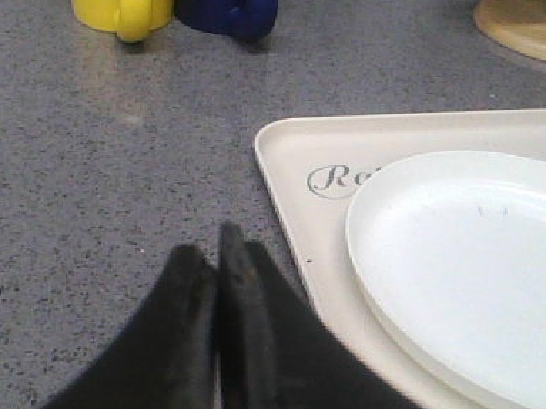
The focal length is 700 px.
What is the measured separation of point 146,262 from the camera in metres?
0.351

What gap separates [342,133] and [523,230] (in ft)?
0.407

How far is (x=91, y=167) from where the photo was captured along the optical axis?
0.407m

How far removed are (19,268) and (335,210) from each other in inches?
6.78

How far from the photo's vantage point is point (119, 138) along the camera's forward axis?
0.432 metres

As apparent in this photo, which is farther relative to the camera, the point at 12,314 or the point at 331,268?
the point at 331,268

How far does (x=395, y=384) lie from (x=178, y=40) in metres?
0.343

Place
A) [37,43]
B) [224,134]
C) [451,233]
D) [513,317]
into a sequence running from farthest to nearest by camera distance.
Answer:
[37,43], [224,134], [451,233], [513,317]

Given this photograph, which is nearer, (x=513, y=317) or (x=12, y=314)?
(x=12, y=314)

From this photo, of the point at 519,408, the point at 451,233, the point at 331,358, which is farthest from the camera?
the point at 451,233

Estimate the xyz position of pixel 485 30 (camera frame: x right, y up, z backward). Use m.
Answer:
(0.186, 0.153, -0.620)

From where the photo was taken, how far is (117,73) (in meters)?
0.500

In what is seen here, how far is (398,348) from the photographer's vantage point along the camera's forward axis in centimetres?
32.8

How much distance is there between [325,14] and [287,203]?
28.7cm

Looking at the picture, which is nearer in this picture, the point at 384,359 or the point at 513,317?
the point at 384,359

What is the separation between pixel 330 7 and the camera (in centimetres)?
64.3

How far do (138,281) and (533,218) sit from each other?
22.4cm

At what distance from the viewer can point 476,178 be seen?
0.423 metres

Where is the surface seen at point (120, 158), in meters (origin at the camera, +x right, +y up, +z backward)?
(-0.092, 0.027, -0.416)

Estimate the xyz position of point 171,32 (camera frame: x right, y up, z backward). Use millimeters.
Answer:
(-84, 143, -567)

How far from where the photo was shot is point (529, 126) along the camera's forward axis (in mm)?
495

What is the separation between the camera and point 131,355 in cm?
8.2

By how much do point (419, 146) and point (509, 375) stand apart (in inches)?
7.05
